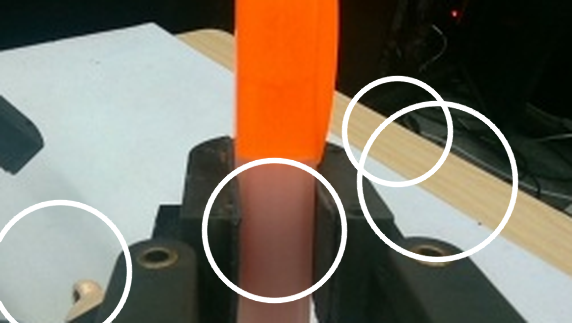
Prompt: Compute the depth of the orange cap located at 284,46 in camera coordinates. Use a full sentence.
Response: In this image, the depth of the orange cap located at 284,46 is roughly 8.2 centimetres.

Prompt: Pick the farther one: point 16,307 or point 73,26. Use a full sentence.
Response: Comparing point 73,26 and point 16,307, the more distant object is point 73,26.

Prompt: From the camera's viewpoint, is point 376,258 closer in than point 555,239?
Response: Yes.

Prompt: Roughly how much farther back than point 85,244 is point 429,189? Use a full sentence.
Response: Seen from the camera, point 429,189 lies further off than point 85,244 by about 13.3 centimetres.

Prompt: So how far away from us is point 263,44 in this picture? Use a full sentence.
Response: The z-distance from the camera to point 263,44 is 8.2 centimetres.

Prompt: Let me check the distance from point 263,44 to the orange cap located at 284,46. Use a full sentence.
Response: The real-world distance between point 263,44 and the orange cap located at 284,46 is approximately 0.3 centimetres.

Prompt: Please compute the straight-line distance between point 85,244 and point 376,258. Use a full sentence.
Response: The estimated distance from point 376,258 to point 85,244 is 22.9 centimetres.

